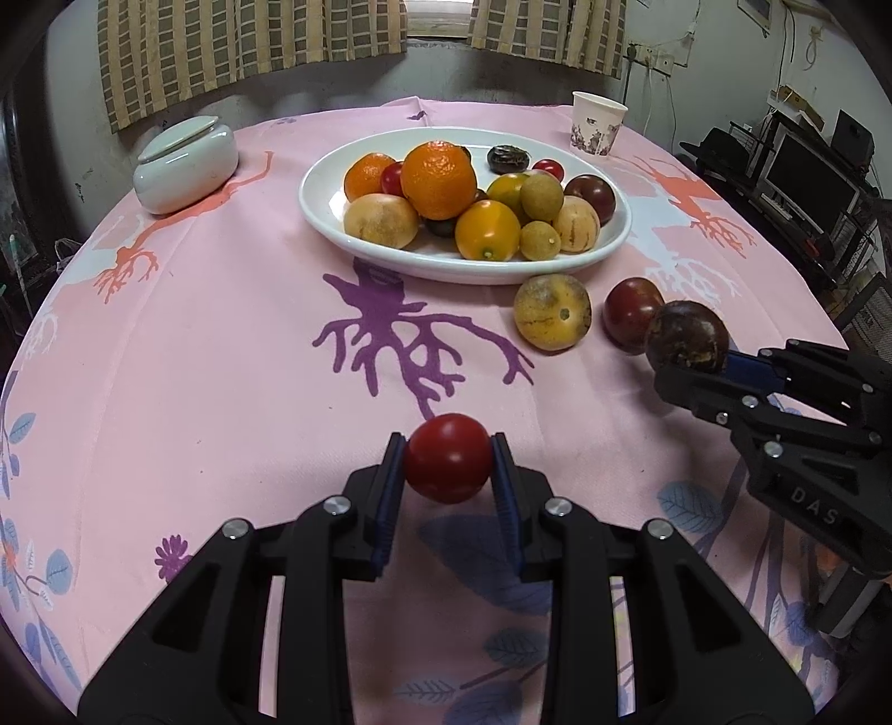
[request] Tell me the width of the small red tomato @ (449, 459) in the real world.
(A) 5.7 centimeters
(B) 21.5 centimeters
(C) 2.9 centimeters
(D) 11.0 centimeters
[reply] (C) 2.9 centimeters
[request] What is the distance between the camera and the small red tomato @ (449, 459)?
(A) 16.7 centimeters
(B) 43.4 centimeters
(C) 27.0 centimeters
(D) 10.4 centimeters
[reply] (D) 10.4 centimeters
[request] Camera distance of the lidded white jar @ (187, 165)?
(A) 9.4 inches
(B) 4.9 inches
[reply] (A) 9.4 inches
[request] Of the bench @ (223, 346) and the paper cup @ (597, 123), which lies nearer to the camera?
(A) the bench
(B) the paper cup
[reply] (A) the bench
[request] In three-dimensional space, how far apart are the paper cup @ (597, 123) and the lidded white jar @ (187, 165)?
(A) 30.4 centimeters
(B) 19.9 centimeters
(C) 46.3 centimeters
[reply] (C) 46.3 centimeters
